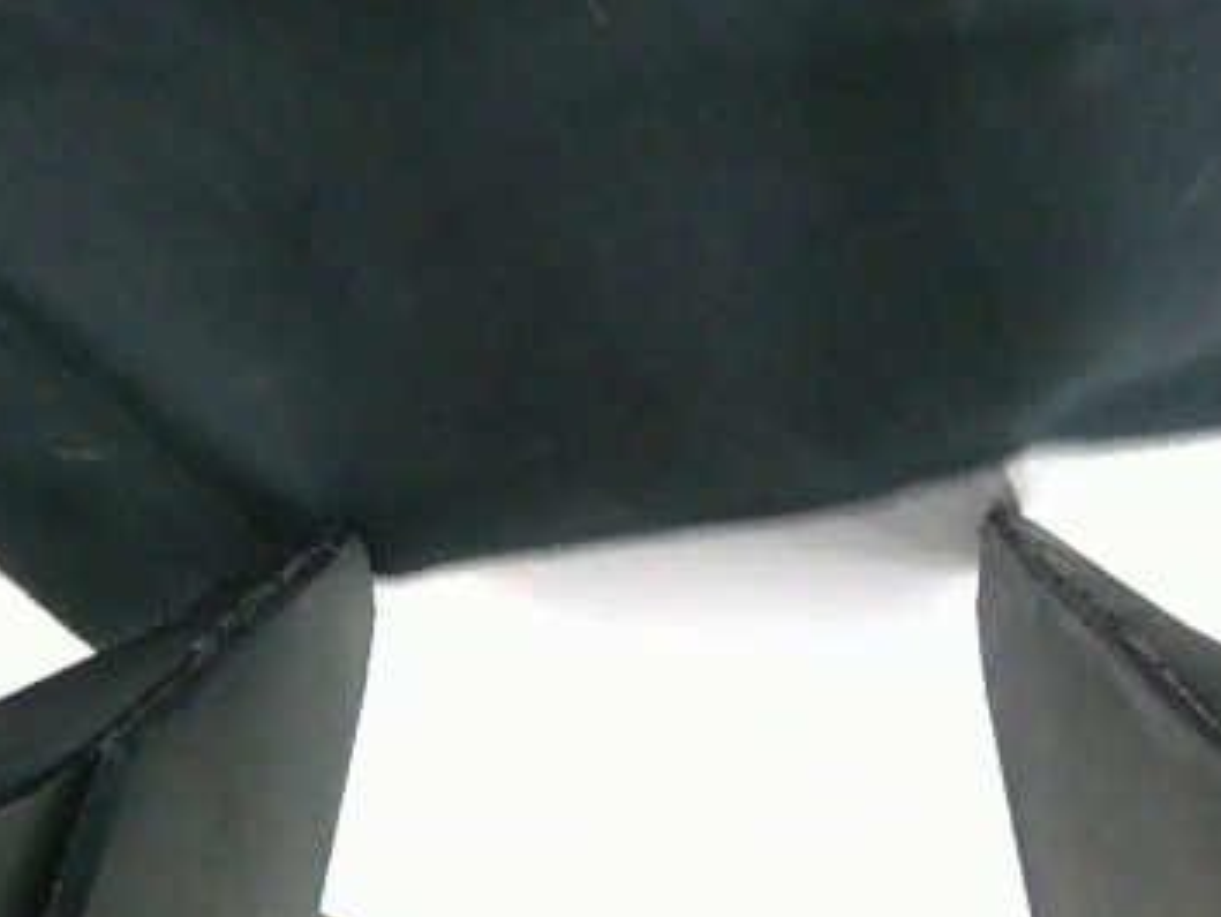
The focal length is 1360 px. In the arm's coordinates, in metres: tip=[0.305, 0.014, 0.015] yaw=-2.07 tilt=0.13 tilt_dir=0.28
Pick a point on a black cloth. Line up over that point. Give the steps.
Black cloth: at (645, 1)
Going straight down, the gripper lands at: (671, 536)
Gap right in the picture ≈ -0.002 m
Gap up in the picture ≈ 0.064 m
Picture right, in the arm's axes = (cos(yaw), sin(yaw)) = (cos(-2.07), sin(-2.07)) = (-0.479, -0.878)
Picture up, in the arm's axes = (-sin(yaw), cos(yaw)) = (0.878, -0.479)
Move = gap right × picture right + gap up × picture up = -0.002 × (-0.479, -0.878) + 0.064 × (0.878, -0.479) = (0.057, -0.029) m
New position = tip + move = (0.305, 0.014) + (0.057, -0.029) = (0.362, -0.015) m
Distance to move = √(0.057² + (-0.029)²) = 0.064 m
Lined up to begin with (within 0.02 m)? 0.064 ≥ 0.02, so no
